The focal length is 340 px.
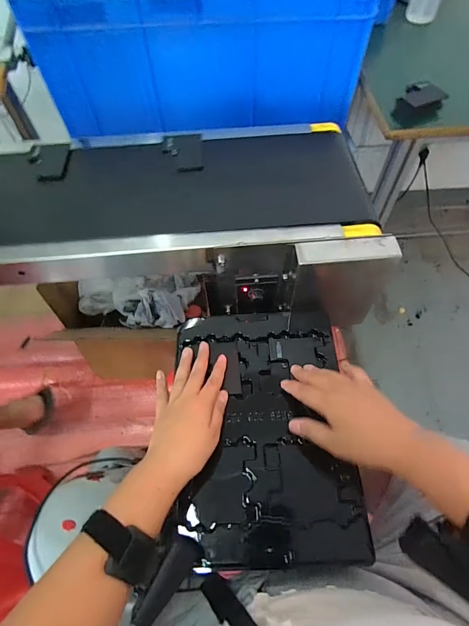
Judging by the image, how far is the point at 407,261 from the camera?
1395mm

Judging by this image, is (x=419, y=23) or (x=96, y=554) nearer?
(x=96, y=554)

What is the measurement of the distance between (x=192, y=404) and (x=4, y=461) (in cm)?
104.1

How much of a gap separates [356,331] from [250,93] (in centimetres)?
87.5

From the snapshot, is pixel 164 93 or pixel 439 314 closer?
pixel 164 93

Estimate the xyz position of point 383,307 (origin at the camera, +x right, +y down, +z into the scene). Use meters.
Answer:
(0.568, -0.020, 1.294)

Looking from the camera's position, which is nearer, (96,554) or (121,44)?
(96,554)

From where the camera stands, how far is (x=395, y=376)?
1159 mm

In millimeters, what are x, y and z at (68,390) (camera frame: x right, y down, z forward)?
(-566, 262, 1154)

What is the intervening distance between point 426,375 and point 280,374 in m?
0.942

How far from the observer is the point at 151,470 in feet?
1.070

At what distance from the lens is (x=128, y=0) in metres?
0.525

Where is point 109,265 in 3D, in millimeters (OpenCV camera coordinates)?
(-336, -128, 910)

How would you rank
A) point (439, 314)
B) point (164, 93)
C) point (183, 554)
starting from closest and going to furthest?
1. point (183, 554)
2. point (164, 93)
3. point (439, 314)

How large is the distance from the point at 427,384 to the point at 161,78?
1.144 m

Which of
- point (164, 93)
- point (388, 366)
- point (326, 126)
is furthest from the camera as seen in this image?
point (388, 366)

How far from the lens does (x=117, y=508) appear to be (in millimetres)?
302

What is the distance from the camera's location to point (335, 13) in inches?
20.94

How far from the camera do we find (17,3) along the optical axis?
51.5 cm

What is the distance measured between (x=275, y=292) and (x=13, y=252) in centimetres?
57.9

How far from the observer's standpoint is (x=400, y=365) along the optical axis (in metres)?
1.180

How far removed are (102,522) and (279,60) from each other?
0.721 metres

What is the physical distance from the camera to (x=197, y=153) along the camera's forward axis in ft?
2.830
